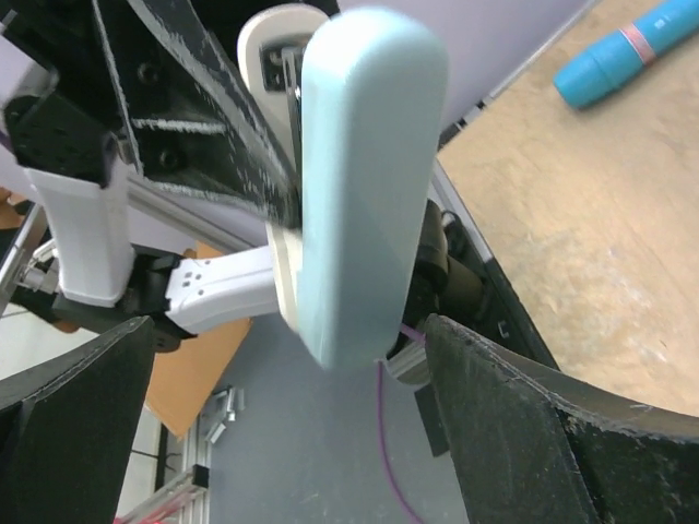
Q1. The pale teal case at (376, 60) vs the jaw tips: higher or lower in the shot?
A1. higher

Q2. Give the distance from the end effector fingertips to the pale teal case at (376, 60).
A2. 0.090 m

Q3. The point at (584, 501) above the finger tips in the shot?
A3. no

